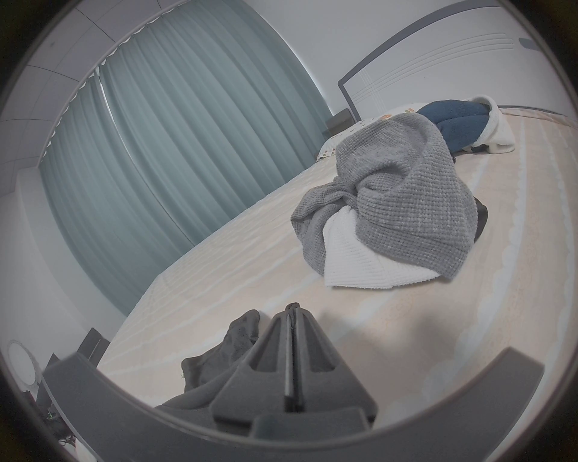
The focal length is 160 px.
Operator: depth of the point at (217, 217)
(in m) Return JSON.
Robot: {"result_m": 1.254}
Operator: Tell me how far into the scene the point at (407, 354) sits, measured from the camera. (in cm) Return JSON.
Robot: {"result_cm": 6.7}
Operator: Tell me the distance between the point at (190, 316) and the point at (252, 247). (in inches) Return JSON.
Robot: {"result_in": 7.6}
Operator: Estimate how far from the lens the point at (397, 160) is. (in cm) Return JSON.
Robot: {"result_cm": 9.9}
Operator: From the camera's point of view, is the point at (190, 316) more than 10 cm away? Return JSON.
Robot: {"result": true}
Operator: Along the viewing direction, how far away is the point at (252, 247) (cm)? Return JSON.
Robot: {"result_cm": 34.9}
